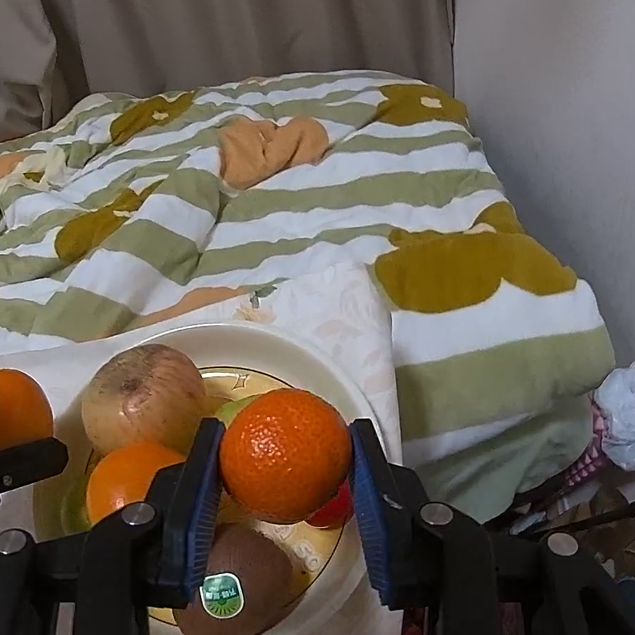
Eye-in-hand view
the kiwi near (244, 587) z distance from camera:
0.158 m
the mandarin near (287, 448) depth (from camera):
0.097 m
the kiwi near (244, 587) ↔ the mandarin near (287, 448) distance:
0.104 m
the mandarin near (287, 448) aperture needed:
0.033 m
